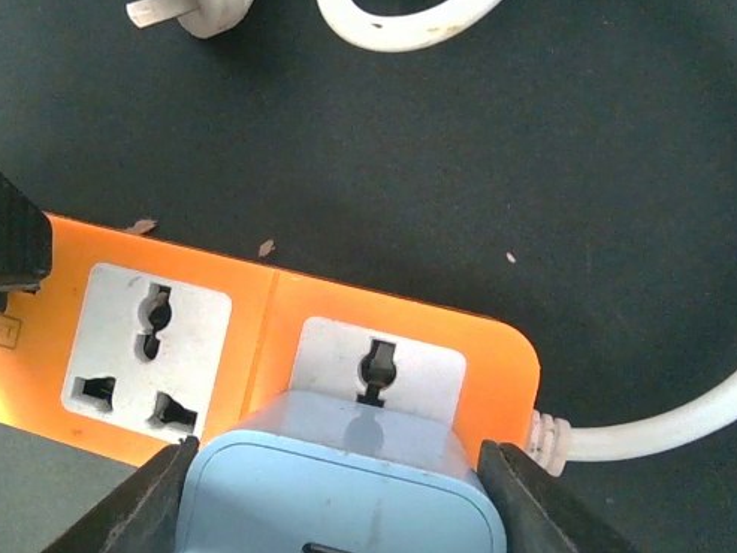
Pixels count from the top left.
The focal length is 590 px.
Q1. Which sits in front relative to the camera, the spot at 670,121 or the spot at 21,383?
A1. The spot at 21,383

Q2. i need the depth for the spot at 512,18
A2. 6.0 inches

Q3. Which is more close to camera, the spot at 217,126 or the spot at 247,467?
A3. The spot at 247,467

